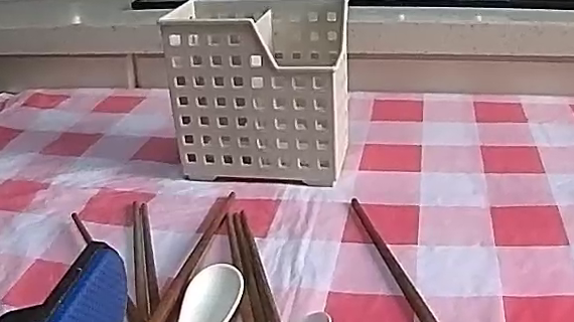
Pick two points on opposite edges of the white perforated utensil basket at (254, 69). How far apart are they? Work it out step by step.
Physical size ≈ 14.9 cm
Edge pixels: (169, 91), (346, 91)
Size in pixels = 346 − 169 = 177 px
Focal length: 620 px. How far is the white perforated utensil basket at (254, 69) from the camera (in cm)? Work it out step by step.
Distance = focal length × physical size / size in pixels = 620 × 14.9 / 177 = 52.2 cm
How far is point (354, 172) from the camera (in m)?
0.55
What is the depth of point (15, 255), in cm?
41.8
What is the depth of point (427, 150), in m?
0.59
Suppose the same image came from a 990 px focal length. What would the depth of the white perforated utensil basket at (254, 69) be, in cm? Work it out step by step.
Distance = focal length × physical size / size in pixels = 990 × 14.9 / 177 = 83.3 cm
